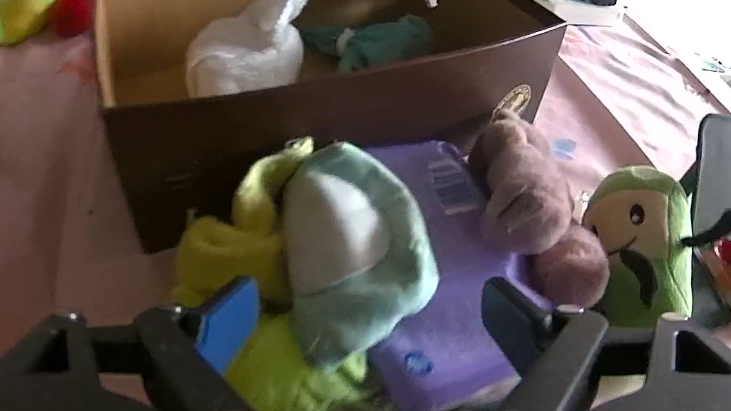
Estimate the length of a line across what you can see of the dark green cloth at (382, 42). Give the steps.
True size ≈ 10.8 cm
Edge pixels: (317, 50), (432, 37)
Size in pixels = √((432 - 317)² + (50 - 37)²) = 116 px
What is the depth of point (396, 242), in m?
0.194
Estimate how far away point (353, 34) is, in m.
0.423
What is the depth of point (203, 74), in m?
0.324
